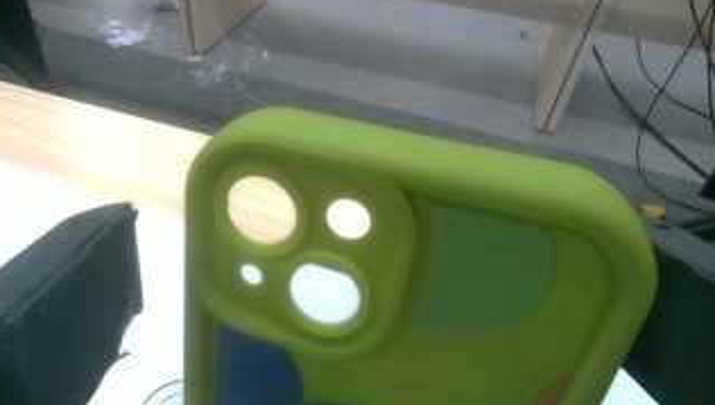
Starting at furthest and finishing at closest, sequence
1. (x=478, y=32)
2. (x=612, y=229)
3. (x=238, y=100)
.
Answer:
(x=478, y=32), (x=238, y=100), (x=612, y=229)

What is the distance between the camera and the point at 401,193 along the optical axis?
0.276ft

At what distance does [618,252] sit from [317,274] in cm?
4.7

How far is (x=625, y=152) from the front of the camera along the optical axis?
150.1 centimetres

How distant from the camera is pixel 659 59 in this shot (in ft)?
5.956

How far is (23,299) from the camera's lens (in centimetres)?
5.8

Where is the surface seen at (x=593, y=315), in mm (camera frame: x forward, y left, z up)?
(77, -35, -17)

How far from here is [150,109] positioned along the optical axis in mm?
1414

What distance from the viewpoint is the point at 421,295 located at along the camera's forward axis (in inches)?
3.53

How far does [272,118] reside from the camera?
0.249 ft

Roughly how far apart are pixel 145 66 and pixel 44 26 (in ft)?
1.723

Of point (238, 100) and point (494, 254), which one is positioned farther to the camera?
point (238, 100)

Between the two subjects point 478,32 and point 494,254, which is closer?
point 494,254

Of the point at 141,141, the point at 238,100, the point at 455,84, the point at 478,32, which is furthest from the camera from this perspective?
the point at 478,32

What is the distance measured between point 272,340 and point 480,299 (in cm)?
4.1

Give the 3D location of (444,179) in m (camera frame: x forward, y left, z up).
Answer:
(0.082, -0.014, 0.004)

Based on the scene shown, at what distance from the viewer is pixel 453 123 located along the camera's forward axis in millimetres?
1524

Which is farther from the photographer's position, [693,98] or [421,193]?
[693,98]

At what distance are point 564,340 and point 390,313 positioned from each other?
29 millimetres

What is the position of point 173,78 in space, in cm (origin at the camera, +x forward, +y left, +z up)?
(154.0, 60.0, 40.5)

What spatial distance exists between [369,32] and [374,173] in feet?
6.373

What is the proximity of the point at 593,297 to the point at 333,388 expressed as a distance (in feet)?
0.176

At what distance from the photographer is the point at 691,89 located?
171.6 cm
